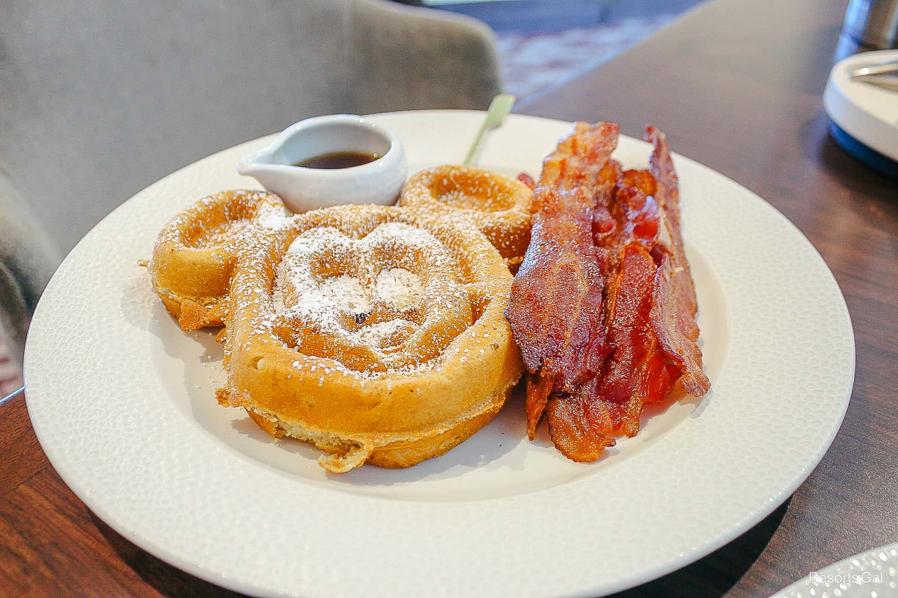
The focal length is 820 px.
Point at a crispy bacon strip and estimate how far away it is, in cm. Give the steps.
Position in the image: (602, 295)
Edges: (594, 459), (610, 125)
Size in pixels = sqrt((610 - 594)^2 + (459 - 125)^2) = 334 px
Real size: about 10.8 cm
Depth = focal length * real size / size in pixels = 820 * 10.8 / 334 = 26.5 cm
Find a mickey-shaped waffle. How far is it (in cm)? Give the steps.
Position in the image: (349, 324)
Edges: (155, 251), (514, 383)
Size in pixels = sqrt((514 - 155)^2 + (383 - 251)^2) = 382 px
Real size: about 11.7 cm
Depth = focal length * real size / size in pixels = 820 * 11.7 / 382 = 25.1 cm
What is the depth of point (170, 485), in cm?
22.0
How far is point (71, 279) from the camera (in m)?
0.289
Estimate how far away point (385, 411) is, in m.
0.229
